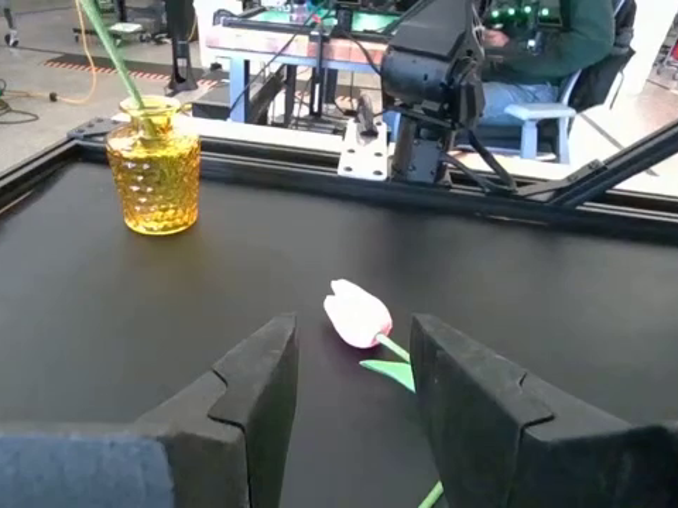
Query: Which is nearer to us in this shot, the pink tulip at (356, 313) or point (608, 443)?
Result: Point (608, 443).
Query: Work out how far point (476, 35) is from the camera's viewpoint.
Result: 40.7 centimetres.
Query: What's the z-distance of point (335, 457) from the camera?
Result: 22.1 centimetres.
Query: If I drew a straight line from point (608, 443) to the pink tulip at (356, 313), how long would it be?
Result: 23.7 centimetres.
Query: What's the camera's distance to point (527, 242)?
Result: 42.1 centimetres.
Query: Less than 100 centimetres from the camera: is that where point (205, 88) is? (yes/no)
Result: No.
Query: how far away is point (43, 59) from the camera in this shot
Result: 413.1 centimetres.
